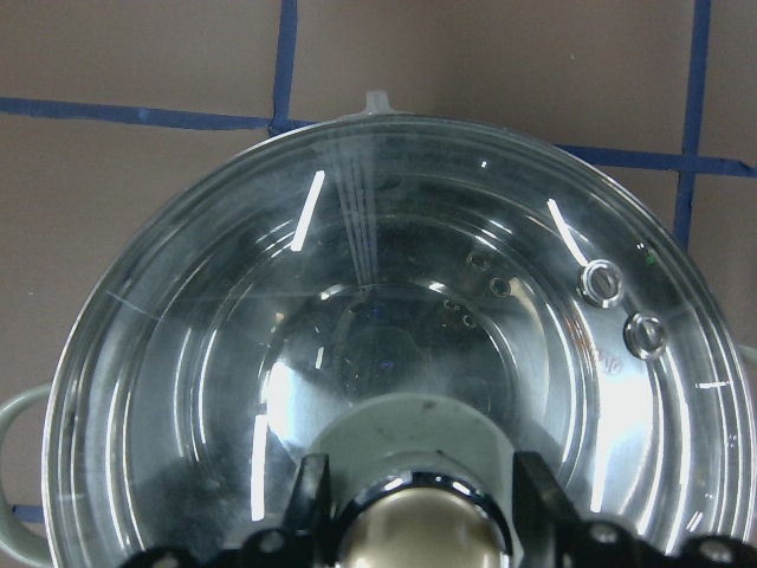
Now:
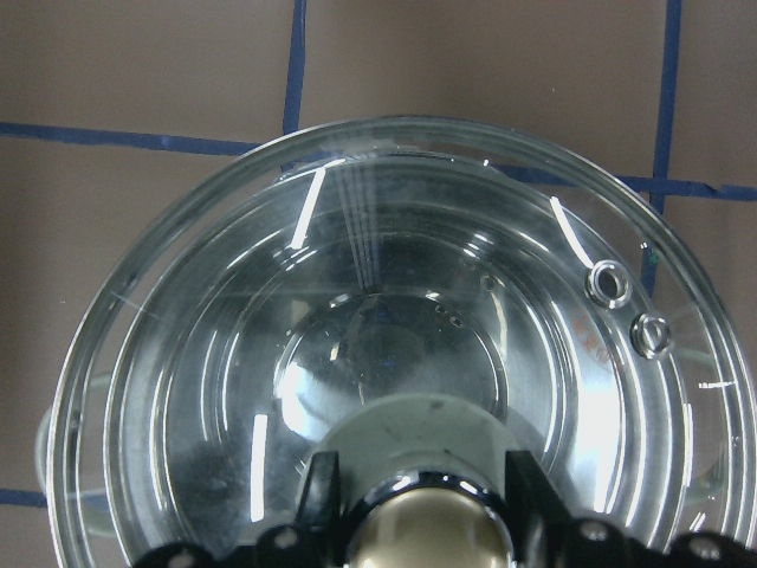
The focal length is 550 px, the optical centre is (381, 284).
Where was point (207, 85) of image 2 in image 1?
[189, 53]
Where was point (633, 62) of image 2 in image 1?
[660, 27]
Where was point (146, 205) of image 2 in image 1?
[121, 186]
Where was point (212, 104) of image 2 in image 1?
[194, 74]
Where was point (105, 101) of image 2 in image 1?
[76, 70]
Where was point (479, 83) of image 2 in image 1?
[491, 50]
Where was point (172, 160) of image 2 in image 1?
[150, 136]
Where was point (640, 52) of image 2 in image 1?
[668, 17]
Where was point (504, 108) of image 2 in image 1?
[518, 78]
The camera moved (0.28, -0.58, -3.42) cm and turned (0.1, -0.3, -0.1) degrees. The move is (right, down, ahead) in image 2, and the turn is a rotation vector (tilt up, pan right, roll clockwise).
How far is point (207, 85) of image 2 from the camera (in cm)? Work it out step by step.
Same point in image 1: (189, 53)
Lens distortion: small
With the camera's turn undone = (189, 53) rotated by (-0.1, 0.3, 0.1) degrees = (193, 54)
Disparity in y = 54 − 85 = -31 px
Pixels from centre = 54 − 284 = -230 px
Depth = (focal length × move down − pixels from centre × move ahead) ÷ disparity = (550 × (-0.58) − (-230) × (-3.42)) ÷ (-31) = (-319 − 786.6) ÷ (-31) = -1105.6 ÷ (-31) = 35.7 cm
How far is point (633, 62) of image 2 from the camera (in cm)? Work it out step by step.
Same point in image 1: (660, 27)
Lens distortion: small
With the camera's turn undone = (660, 27) rotated by (-0.1, 0.3, 0.1) degrees = (664, 28)
Disparity in y = 28 − 62 = -34 px
Pixels from centre = 28 − 284 = -256 px
Depth = (focal length × move down − pixels from centre × move ahead) ÷ disparity = (550 × (-0.58) − (-256) × (-3.42)) ÷ (-34) = (-319 − 875.52) ÷ (-34) = -1194.52 ÷ (-34) = 35.1 cm
